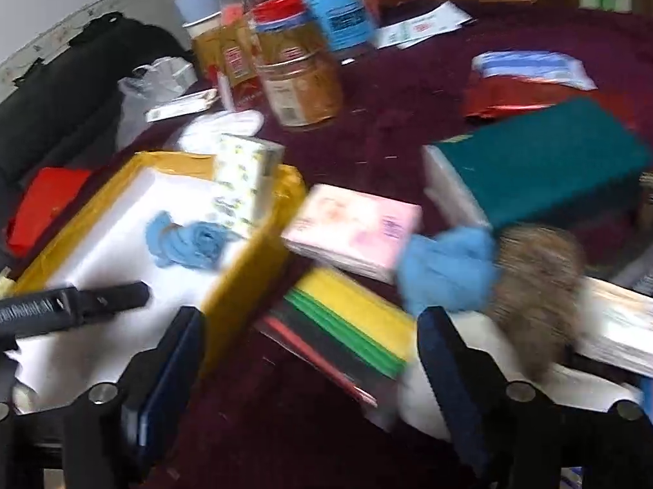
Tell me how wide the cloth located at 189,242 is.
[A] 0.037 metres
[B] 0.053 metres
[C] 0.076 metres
[A]
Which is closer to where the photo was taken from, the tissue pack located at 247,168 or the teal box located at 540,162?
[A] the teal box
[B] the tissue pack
[A]
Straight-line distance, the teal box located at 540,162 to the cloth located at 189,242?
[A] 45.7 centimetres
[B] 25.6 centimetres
[B]
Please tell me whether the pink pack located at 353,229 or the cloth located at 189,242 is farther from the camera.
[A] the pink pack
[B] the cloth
[B]
